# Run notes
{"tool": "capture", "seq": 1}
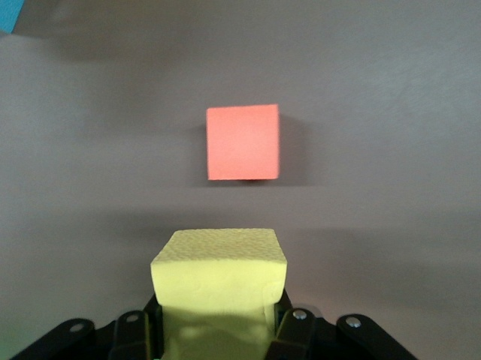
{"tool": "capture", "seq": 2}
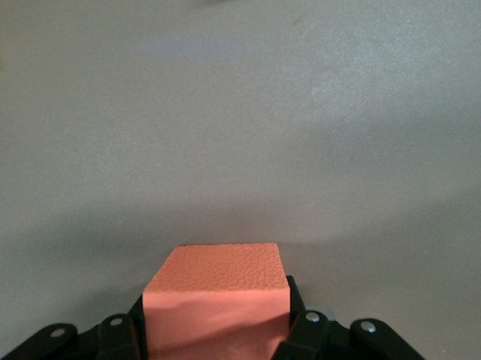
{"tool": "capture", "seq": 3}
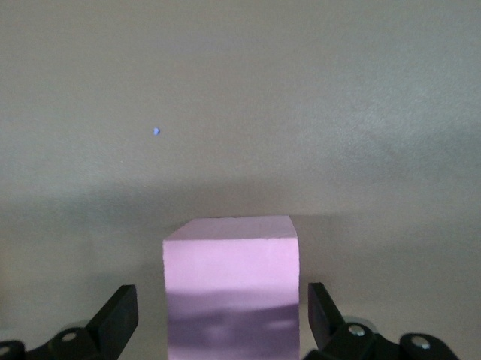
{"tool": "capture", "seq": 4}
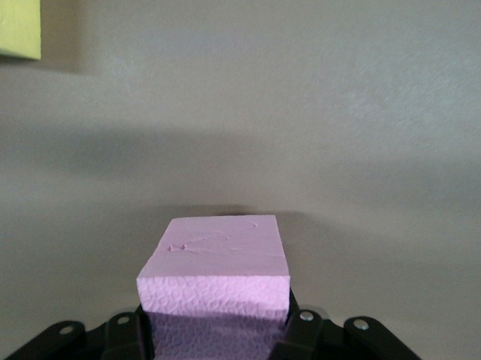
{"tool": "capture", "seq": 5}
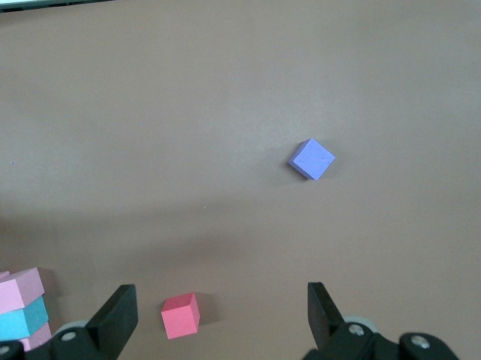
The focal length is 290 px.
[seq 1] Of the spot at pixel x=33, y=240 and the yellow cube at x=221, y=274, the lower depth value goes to the yellow cube at x=221, y=274.
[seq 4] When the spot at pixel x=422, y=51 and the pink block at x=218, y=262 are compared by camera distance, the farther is the spot at pixel x=422, y=51.
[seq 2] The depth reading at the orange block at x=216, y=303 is 11.8 cm.
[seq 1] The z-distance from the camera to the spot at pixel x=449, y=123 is 27.3 cm.
